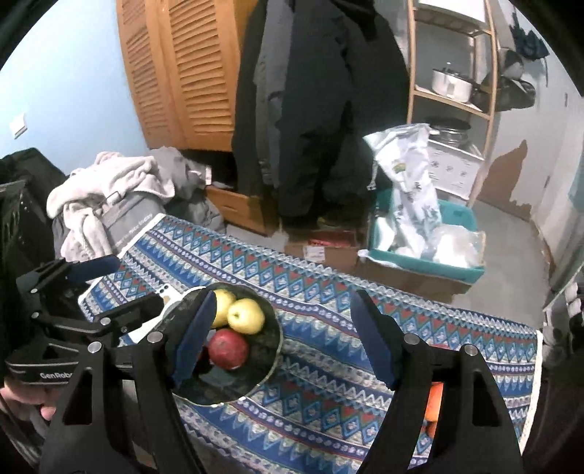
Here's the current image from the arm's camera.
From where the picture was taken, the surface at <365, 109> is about 47.7 centimeters away.
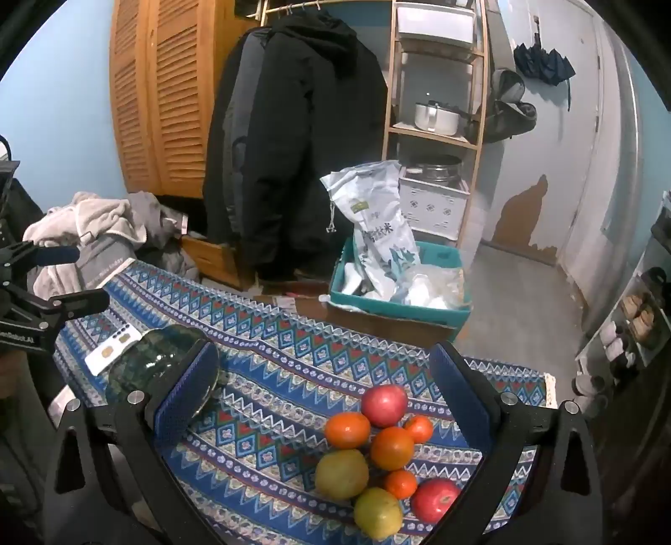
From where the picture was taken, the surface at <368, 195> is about 62.2 centimeters away.
